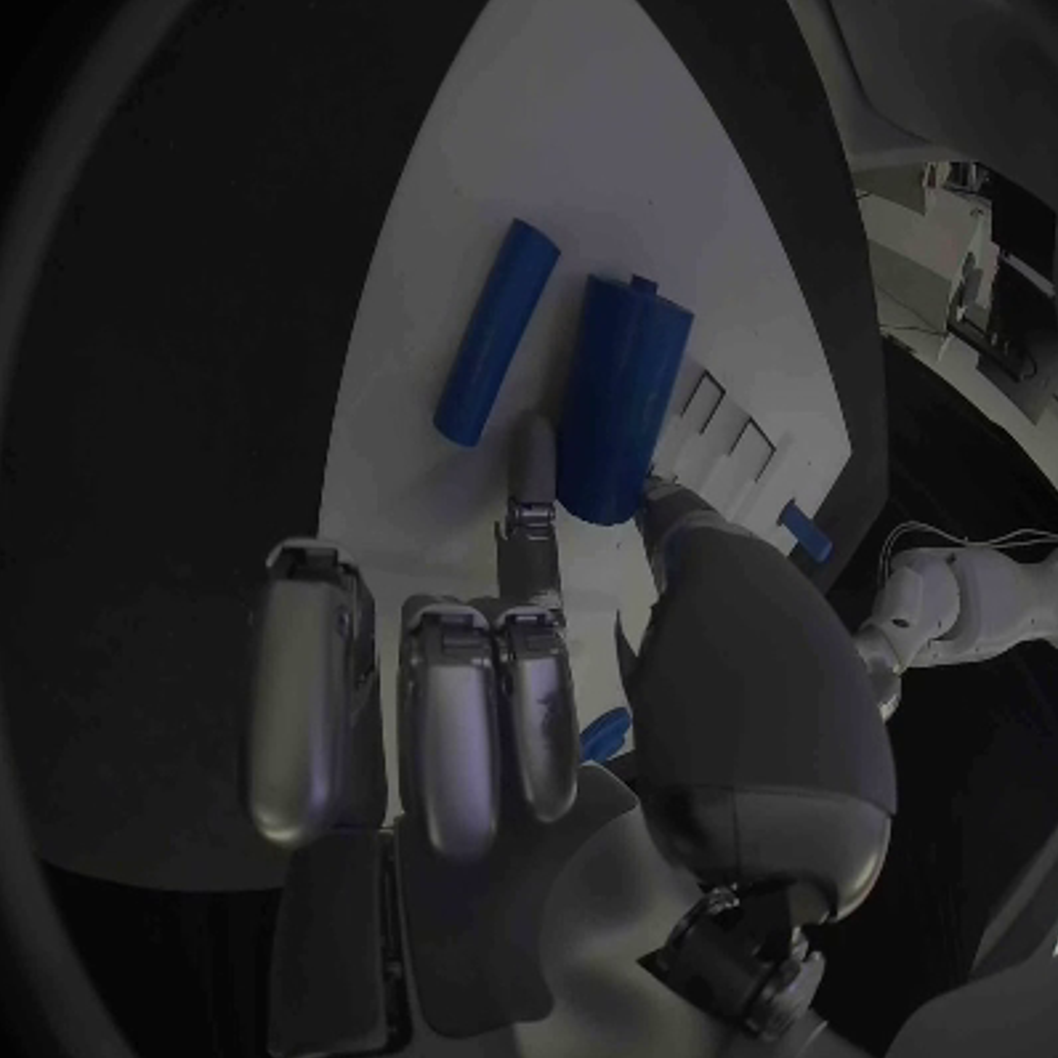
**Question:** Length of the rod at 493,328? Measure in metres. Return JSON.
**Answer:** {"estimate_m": 0.050}

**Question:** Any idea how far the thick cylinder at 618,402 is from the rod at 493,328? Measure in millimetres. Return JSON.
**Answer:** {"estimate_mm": 39}

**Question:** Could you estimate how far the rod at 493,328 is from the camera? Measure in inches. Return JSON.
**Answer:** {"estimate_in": 3.2}

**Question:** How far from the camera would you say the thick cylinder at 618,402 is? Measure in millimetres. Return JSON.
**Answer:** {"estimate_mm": 100}

